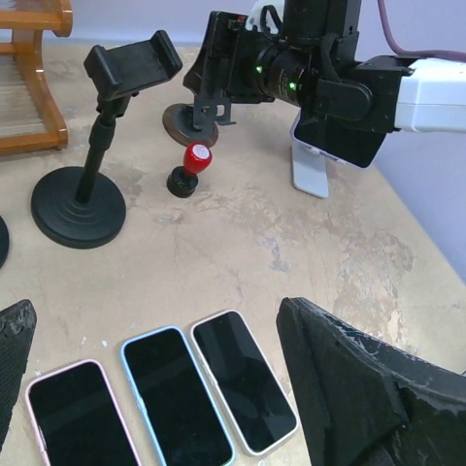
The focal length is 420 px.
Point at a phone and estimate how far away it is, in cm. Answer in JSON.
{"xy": [173, 397], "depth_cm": 42.1}
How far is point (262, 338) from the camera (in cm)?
51.0
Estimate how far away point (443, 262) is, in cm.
72.7
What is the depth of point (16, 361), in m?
0.13
